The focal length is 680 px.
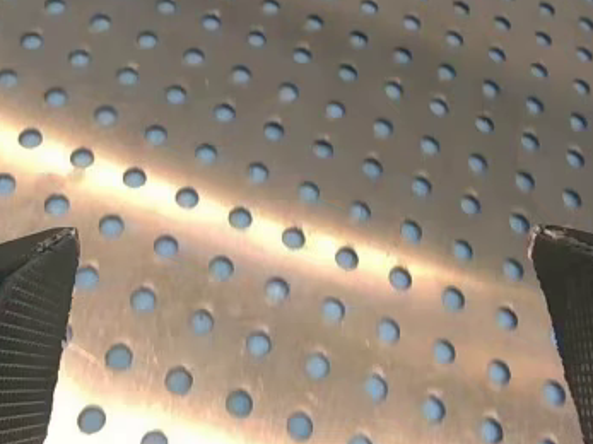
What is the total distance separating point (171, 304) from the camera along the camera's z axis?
175mm

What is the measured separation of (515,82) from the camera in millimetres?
240

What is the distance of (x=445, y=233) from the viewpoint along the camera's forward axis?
0.679ft

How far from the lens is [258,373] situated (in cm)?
17.4

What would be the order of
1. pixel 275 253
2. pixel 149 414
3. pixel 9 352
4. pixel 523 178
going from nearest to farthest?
pixel 9 352 < pixel 149 414 < pixel 275 253 < pixel 523 178

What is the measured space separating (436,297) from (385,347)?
0.023m

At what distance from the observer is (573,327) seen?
99mm

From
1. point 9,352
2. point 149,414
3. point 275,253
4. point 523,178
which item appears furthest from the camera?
point 523,178

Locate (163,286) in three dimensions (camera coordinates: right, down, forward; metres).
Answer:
(-0.035, 0.017, 0.176)

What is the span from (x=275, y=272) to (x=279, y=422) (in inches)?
1.54

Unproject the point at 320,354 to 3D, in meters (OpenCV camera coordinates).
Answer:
(0.006, 0.034, 0.181)

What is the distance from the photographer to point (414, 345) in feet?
0.619

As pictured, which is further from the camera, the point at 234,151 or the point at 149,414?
the point at 234,151

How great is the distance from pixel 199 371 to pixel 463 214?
9.4 centimetres

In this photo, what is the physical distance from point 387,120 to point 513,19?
0.074 meters

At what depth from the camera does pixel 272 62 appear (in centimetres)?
21.6

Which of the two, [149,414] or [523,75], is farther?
[523,75]

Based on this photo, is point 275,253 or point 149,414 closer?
point 149,414

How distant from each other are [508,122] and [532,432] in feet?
0.326

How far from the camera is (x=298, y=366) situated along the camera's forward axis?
0.582 feet

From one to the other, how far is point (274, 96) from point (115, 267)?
0.075 m

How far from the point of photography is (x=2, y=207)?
0.173 m

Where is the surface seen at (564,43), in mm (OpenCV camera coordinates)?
(98, -66, 253)
